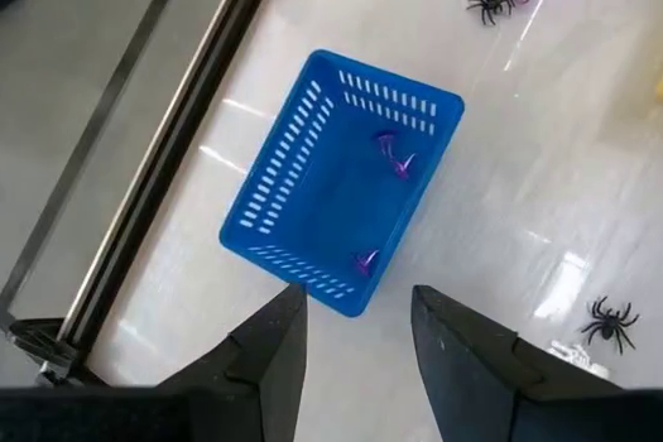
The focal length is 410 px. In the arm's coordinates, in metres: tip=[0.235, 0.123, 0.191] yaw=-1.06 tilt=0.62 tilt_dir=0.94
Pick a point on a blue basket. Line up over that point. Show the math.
Blue basket: pixel (328, 196)
Where the gripper would land: (417, 310)
Gap right in the picture ≈ -0.063 m
Gap up in the picture ≈ 0.089 m
Picture right, in the arm's axes = (cos(yaw), sin(yaw)) = (cos(-1.06), sin(-1.06)) = (0.489, -0.872)
Picture up, in the arm's axes = (-sin(yaw), cos(yaw)) = (0.872, 0.489)
Move = gap right × picture right + gap up × picture up = -0.063 × (0.489, -0.872) + 0.089 × (0.872, 0.489) = (0.047, 0.098) m
Target = tip + move = (0.235, 0.123) + (0.047, 0.098) = (0.282, 0.221) m
Length of the move = √(0.047² + 0.098²) = 0.109 m
Lined up before moving (within 0.02 m)? 0.109 ≥ 0.02, so no
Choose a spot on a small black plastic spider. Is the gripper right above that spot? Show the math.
Small black plastic spider: pixel (610, 323)
Where the gripper would land: (417, 310)
Gap right in the picture ≈ 0.121 m
Gap up in the picture ≈ -0.011 m
Picture right, in the arm's axes = (cos(yaw), sin(yaw)) = (cos(-1.06), sin(-1.06)) = (0.489, -0.872)
Picture up, in the arm's axes = (-sin(yaw), cos(yaw)) = (0.872, 0.489)
Move = gap right × picture right + gap up × picture up = 0.121 × (0.489, -0.872) + (-0.011) × (0.872, 0.489) = (0.050, -0.111) m
Target = tip + move = (0.235, 0.123) + (0.050, -0.111) = (0.285, 0.012) m
Length of the move = √(0.050² + (-0.111)²) = 0.122 m
Lined up (within 0.02 m)? 0.122 ≥ 0.02, so no
